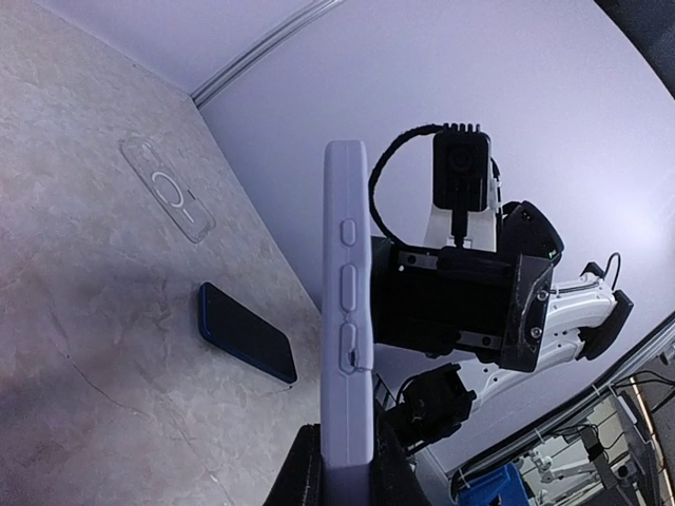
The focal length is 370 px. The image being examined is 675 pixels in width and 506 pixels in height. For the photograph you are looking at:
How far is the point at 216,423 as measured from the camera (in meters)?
0.267

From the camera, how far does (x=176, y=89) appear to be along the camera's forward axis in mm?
674

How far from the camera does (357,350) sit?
0.077m

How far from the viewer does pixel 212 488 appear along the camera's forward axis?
0.216m

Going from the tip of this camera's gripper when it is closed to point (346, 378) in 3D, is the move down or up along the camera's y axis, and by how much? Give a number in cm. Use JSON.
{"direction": "up", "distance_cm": 2.5}

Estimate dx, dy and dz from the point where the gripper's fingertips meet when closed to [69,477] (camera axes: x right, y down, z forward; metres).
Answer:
(-0.142, 0.066, 0.039)

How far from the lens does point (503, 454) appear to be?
62.4cm

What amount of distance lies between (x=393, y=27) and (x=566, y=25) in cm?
40.2

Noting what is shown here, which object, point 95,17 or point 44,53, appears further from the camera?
point 95,17

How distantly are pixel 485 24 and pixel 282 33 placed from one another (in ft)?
1.501

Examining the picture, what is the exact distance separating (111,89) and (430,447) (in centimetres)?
83.9

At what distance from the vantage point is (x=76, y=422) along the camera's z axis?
0.160m

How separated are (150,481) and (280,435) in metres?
0.164

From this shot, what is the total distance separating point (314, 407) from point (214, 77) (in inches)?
28.98

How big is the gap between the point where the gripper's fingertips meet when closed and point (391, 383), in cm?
65.6

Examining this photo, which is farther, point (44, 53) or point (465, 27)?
point (465, 27)

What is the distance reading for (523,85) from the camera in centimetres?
64.6

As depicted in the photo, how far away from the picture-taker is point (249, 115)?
78.1 centimetres

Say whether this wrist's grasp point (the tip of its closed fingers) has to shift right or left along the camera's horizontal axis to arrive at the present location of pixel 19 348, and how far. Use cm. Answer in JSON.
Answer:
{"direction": "left", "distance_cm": 18.2}

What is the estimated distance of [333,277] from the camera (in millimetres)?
83

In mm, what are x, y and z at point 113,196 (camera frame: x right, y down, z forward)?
(-219, -55, 315)

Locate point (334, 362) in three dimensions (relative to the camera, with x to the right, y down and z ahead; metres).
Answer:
(-0.001, 0.023, 0.076)

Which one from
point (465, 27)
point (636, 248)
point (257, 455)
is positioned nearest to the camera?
point (257, 455)

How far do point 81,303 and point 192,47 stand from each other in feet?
2.096

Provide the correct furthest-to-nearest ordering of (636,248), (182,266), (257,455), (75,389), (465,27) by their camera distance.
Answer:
(465,27) → (636,248) → (182,266) → (257,455) → (75,389)

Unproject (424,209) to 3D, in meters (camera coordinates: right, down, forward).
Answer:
(0.162, -0.084, 0.692)
